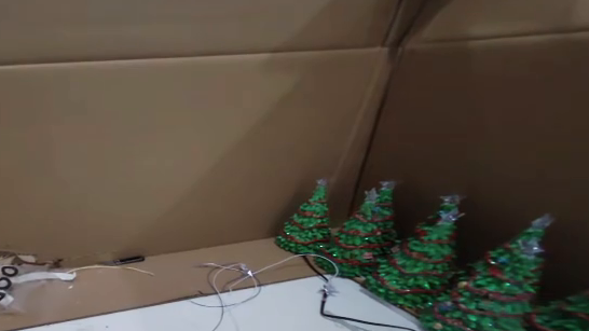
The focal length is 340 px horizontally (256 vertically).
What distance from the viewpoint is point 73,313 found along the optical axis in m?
0.395

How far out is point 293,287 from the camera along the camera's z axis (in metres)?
0.611

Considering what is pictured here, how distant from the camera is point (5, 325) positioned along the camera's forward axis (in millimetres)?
331

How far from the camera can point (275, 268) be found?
2.160ft

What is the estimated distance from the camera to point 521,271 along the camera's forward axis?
511 millimetres

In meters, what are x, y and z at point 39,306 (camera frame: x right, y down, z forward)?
(-0.363, 0.272, 0.388)

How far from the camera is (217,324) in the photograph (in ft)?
1.527

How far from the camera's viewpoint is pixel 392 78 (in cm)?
75.6

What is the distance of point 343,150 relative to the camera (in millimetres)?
812

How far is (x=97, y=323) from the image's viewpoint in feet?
1.292
